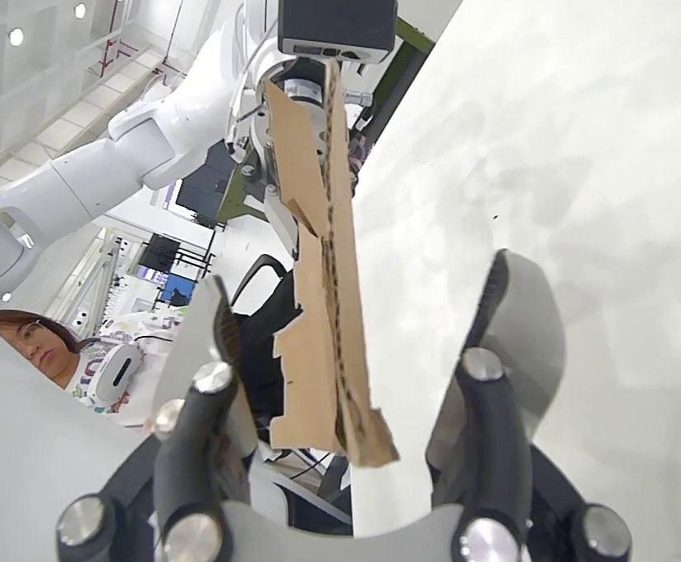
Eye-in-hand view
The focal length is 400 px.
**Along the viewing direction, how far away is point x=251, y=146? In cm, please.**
around 30.3 cm

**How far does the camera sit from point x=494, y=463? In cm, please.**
around 6.7 cm

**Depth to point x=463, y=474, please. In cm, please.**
around 7.0 cm

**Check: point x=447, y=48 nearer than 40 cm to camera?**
no

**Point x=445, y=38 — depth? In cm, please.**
around 55.7 cm

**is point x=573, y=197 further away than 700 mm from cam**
no

